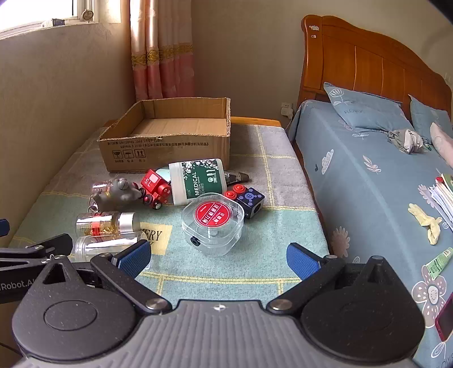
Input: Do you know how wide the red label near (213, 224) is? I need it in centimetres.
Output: Measured across, the red label near (213, 224) comes to 5.0 centimetres.
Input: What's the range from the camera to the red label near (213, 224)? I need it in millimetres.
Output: The camera is separated from the red label near (213, 224) by 259 millimetres.
